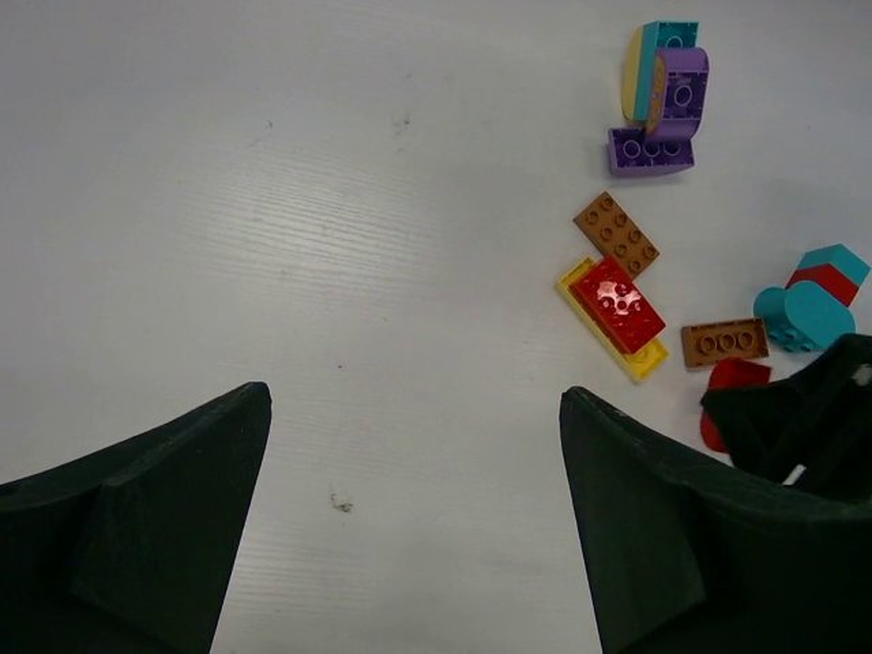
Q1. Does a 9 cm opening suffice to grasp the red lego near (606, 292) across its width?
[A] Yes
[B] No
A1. [A]

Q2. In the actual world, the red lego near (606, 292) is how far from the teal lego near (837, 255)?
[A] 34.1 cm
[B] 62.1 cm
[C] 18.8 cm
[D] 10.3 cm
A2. [C]

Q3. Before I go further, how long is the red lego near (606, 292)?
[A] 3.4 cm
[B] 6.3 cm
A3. [B]

